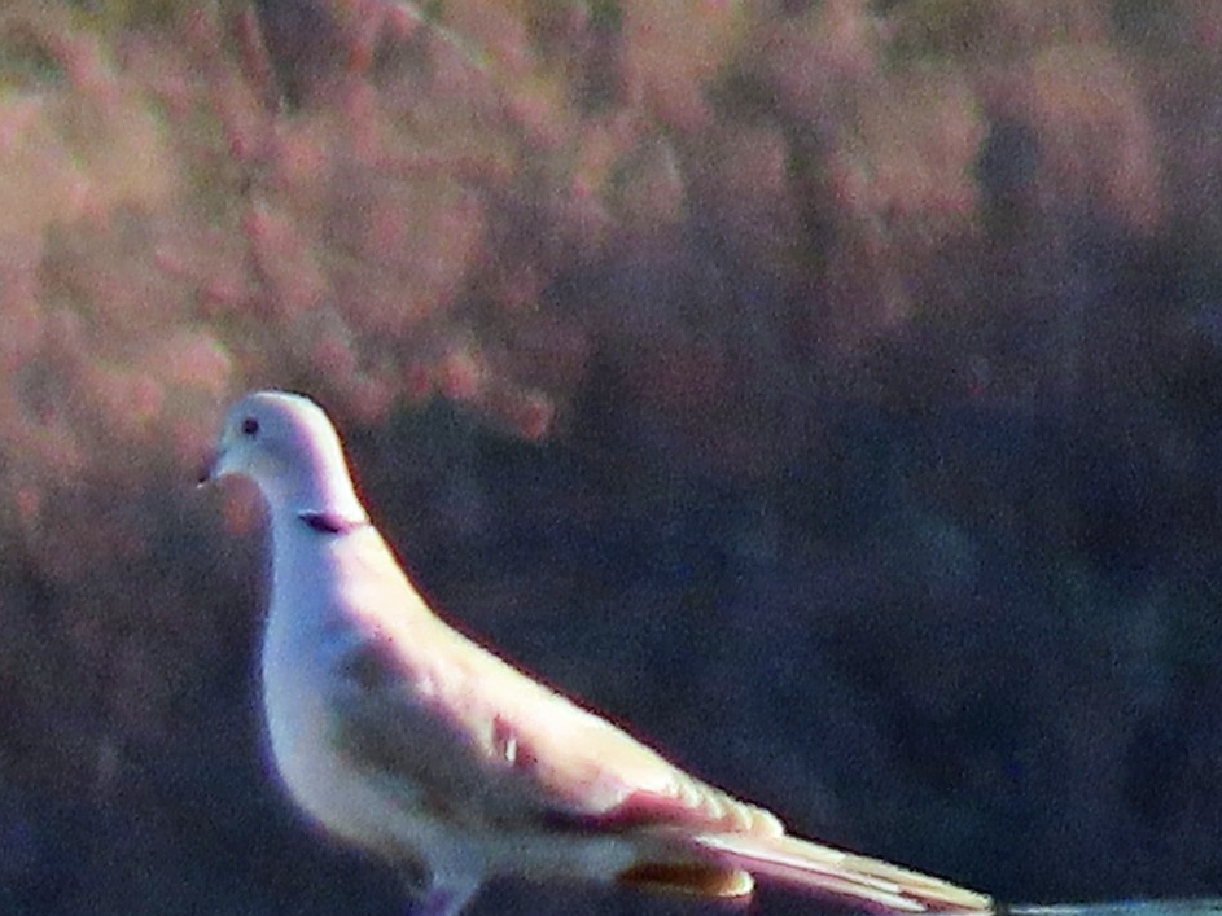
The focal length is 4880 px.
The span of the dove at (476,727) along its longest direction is 0.29 m.
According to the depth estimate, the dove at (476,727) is 1.62 m from the camera.
